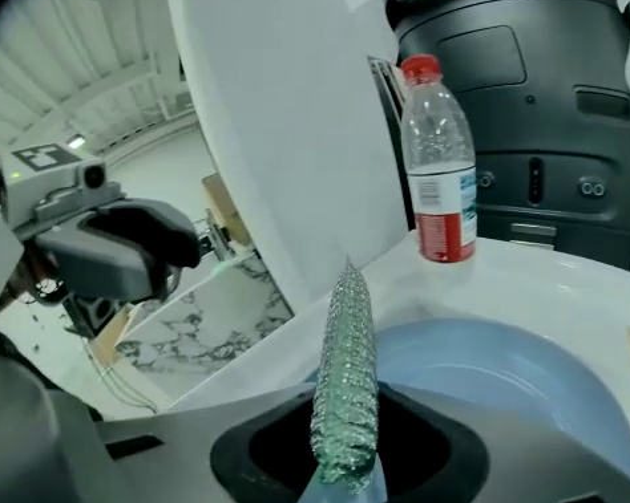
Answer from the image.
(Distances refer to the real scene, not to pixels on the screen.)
The spot at pixel (177, 220) to the spot at pixel (302, 373), how far? Roughly is fine. Answer: 0.16 m
which is deeper the spot at pixel (302, 373) or the spot at pixel (394, 191) Answer: The spot at pixel (394, 191)
If you measured from the camera, would the spot at pixel (327, 455) or the spot at pixel (177, 220) be closer? Answer: The spot at pixel (327, 455)
The spot at pixel (273, 206) and the spot at pixel (501, 316): which of them is farther from the lens? Answer: The spot at pixel (273, 206)
